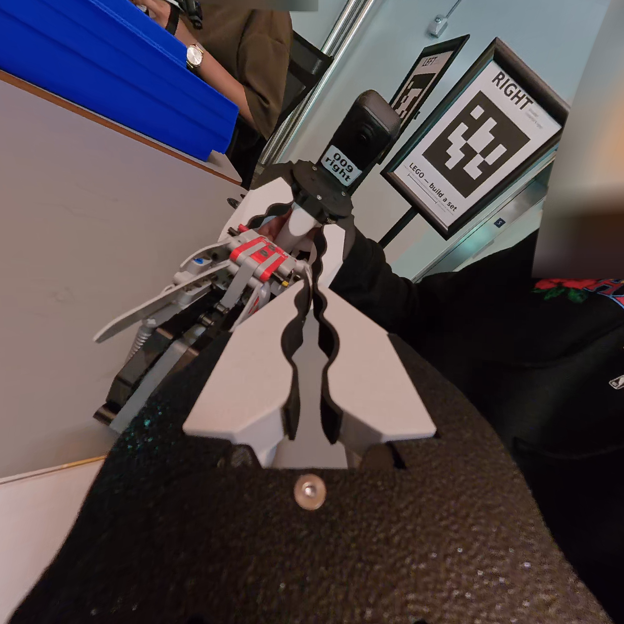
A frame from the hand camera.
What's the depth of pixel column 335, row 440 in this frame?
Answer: 3.1 inches
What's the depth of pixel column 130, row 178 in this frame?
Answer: 11.1 inches
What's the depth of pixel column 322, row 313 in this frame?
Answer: 4.3 inches
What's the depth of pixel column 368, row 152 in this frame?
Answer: 9.5 inches
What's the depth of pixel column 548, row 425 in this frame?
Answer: 9.2 inches
